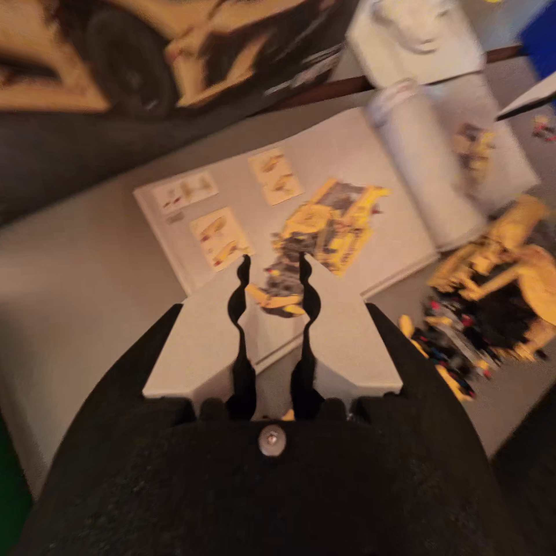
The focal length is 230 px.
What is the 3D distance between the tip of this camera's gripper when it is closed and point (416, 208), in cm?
19.9

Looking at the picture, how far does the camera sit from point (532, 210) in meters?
0.275

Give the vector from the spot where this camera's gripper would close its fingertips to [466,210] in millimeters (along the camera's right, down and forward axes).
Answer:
(210, -61, 108)

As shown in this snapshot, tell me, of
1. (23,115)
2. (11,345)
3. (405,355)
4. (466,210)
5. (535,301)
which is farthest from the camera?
(466,210)

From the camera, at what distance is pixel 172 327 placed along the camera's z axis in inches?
3.24

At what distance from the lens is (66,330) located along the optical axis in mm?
181

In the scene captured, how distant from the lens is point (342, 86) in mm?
285

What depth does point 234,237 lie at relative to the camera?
0.222 m

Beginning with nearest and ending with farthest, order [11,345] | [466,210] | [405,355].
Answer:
1. [405,355]
2. [11,345]
3. [466,210]

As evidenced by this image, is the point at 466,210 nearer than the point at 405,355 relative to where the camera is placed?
No

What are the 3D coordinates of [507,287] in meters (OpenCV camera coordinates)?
(0.250, 0.011, 0.254)

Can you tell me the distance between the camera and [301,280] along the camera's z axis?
0.137 meters

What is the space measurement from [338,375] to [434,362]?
0.751 ft

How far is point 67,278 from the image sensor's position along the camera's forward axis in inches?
7.29

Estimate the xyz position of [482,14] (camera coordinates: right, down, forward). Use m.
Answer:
(0.335, -0.432, 0.382)

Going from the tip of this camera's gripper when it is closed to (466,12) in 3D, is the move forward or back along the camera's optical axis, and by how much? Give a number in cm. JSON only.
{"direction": "forward", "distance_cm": 21.8}

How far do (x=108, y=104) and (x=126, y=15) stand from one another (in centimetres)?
4.8

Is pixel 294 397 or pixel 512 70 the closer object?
pixel 294 397

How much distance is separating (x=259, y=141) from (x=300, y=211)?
3.35 inches

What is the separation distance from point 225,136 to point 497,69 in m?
0.466

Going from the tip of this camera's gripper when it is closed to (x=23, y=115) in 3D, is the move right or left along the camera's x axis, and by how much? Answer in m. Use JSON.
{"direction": "left", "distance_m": 0.139}

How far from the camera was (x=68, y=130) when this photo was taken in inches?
5.80

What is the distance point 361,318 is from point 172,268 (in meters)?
0.174

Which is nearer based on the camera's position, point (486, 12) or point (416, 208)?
point (416, 208)

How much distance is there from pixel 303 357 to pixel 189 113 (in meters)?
0.214

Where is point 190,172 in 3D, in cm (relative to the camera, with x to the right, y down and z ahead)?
(-8.2, -9.9, 21.9)

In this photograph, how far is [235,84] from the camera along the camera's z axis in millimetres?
197
